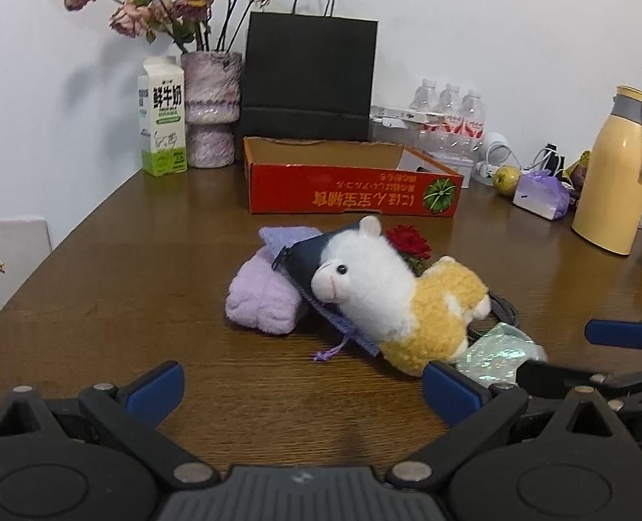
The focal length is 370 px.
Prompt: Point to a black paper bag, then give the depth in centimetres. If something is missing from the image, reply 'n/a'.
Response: x=311, y=74, 65.4 cm

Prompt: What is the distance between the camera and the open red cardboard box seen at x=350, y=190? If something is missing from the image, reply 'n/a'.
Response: ~51.2 cm

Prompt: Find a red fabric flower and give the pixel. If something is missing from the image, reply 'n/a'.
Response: x=412, y=241

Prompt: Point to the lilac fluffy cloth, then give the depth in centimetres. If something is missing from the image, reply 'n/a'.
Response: x=258, y=300, 26.4 cm

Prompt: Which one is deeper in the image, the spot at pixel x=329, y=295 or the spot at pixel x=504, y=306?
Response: the spot at pixel x=504, y=306

